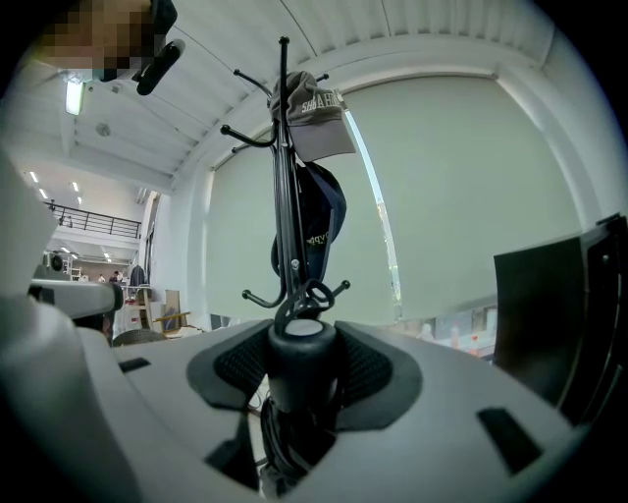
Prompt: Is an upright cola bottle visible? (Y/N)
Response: N.

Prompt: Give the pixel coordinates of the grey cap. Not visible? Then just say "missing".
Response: column 314, row 118

